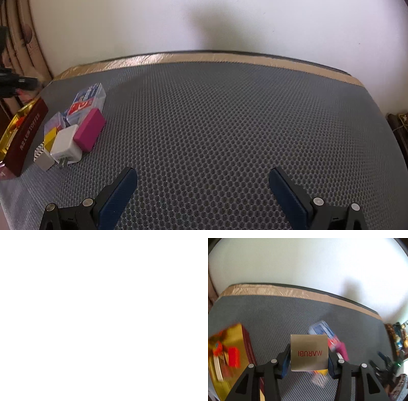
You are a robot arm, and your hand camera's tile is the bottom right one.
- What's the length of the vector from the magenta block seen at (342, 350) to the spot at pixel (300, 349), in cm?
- 17.2 cm
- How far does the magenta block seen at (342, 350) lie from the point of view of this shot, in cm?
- 20.8 cm
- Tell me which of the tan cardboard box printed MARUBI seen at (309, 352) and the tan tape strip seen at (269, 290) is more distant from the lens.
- the tan tape strip
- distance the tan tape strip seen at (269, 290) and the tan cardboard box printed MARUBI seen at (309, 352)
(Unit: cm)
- 33.1 cm
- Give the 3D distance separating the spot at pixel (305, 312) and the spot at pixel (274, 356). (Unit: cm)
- 17.4 cm
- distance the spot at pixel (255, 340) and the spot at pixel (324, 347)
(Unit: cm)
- 19.9 cm
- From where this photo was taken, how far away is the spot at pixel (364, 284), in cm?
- 34.6 cm
